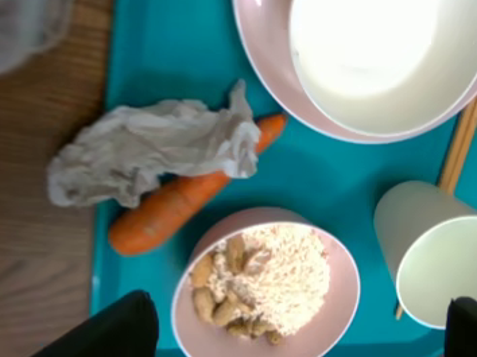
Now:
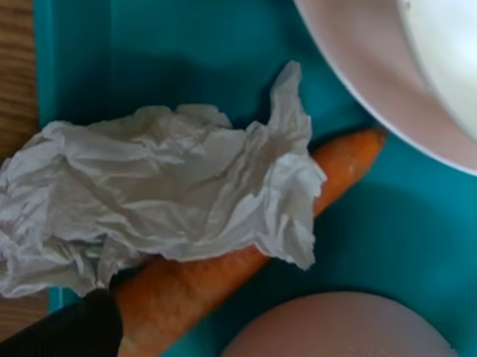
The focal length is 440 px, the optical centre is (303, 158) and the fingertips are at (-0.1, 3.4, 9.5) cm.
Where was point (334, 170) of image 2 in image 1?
[262, 133]
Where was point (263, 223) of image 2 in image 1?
[232, 154]
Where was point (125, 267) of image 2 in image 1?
[146, 190]
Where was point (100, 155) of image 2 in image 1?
[146, 124]
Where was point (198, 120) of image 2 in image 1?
[194, 107]
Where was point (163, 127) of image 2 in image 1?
[178, 110]
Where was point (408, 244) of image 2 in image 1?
[300, 179]
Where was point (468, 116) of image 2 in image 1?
[323, 104]
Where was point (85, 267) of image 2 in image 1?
[124, 189]
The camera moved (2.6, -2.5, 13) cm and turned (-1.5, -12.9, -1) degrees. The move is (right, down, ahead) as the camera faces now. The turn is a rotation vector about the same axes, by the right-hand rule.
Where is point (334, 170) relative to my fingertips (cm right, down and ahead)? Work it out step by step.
Same point in image 1: (262, 133)
Lens distortion: small
Corrected for the turn = (262, 133) rotated by (1.5, 12.9, 1) degrees = (362, 121)
Disparity in y = 121 - 170 = -49 px
Pixels from centre = 121 - 158 = -37 px
Depth = (focal length · move down - pixels from centre · move ahead) / disparity = (440 · (-2.5) - (-37) · 13) / (-49) = (-1100 - (-481)) / (-49) = -619 / (-49) = 12.6 cm
Right of the camera = (x - centre x) · depth / focal length = (334 - 303) · 12.6 / 440 = 0.9 cm
Down from the camera = (y - centre y) · depth / focal length = (170 - 158) · 12.6 / 440 = 0.3 cm
From the fingertips = (right, down, depth) - fingertips = (0.9, 0.3, 12.6) - (-0.1, 3.4, 9.5) = (1.0, -3.1, 3.1) cm
If I closed now, would that point be between the fingertips? no
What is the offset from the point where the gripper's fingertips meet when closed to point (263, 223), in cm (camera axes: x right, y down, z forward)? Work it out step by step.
Same point in image 1: (232, 154)
Lens distortion: small
Corrected for the turn = (232, 154) rotated by (1.5, 12.9, 1) degrees = (332, 142)
Disparity in y = 142 - 223 = -81 px
Pixels from centre = 142 - 158 = -16 px
Depth = (focal length · move down - pixels from centre · move ahead) / disparity = (440 · (-2.5) - (-16) · 13) / (-81) = (-1100 - (-208)) / (-81) = -892 / (-81) = 11.0 cm
Right of the camera = (x - centre x) · depth / focal length = (263 - 303) · 11.0 / 440 = -1.0 cm
Down from the camera = (y - centre y) · depth / focal length = (223 - 158) · 11.0 / 440 = 1.6 cm
From the fingertips = (right, down, depth) - fingertips = (-1.0, 1.6, 11.0) - (-0.1, 3.4, 9.5) = (-0.9, -1.8, 1.5) cm
If I closed now, would that point be between the fingertips? no
